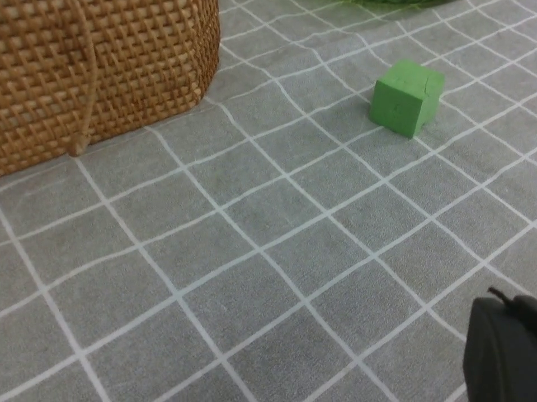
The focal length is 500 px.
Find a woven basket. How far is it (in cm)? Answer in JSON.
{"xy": [30, 78], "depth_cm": 26.3}
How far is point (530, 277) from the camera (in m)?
0.281
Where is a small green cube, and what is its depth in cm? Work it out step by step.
Location: (405, 97)
Edges: (392, 131), (418, 65)
Span in the image = sqrt((418 - 392)^2 + (131 - 65)^2) = 71 px
True span ≈ 4.8 cm
Depth = focal length * true span / span in the image = 500 * 4.8 / 71 = 33.8 cm
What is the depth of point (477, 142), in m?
0.365
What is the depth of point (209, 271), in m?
0.260
